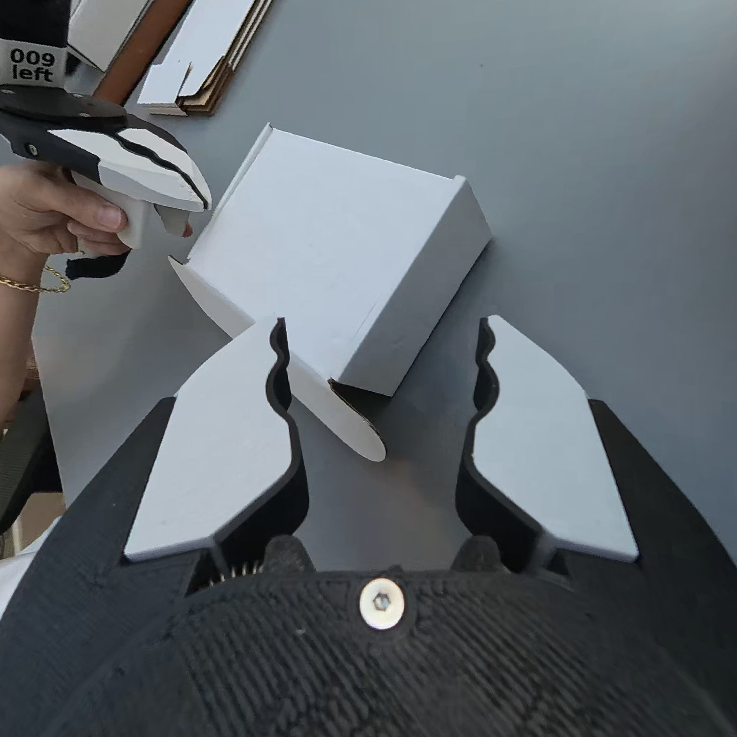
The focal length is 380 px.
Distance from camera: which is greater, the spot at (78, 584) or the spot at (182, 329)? the spot at (182, 329)
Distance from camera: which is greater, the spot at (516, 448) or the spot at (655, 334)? the spot at (655, 334)
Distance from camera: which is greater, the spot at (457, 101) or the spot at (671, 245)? the spot at (457, 101)
